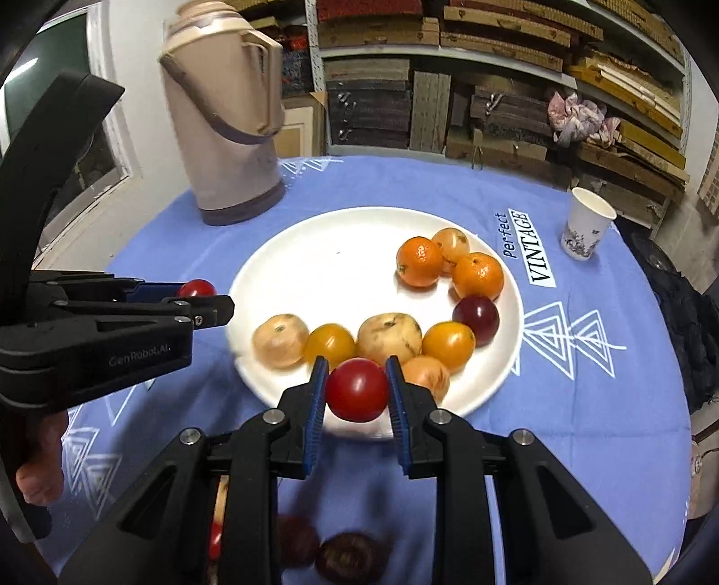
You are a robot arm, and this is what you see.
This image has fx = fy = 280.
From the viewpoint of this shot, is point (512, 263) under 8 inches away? No.
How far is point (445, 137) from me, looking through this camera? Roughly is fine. 108 centimeters.
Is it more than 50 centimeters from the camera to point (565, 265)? No.
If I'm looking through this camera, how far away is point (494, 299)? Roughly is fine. 23 centimeters.
